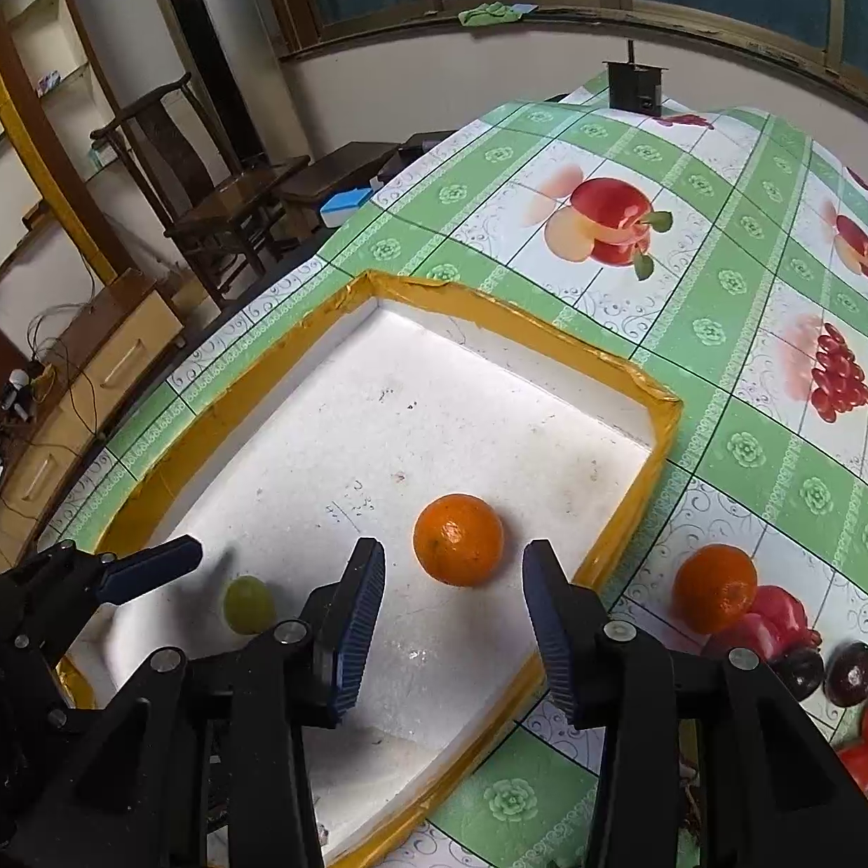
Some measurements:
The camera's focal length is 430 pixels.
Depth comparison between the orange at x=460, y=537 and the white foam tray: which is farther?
the white foam tray
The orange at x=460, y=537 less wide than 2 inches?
yes
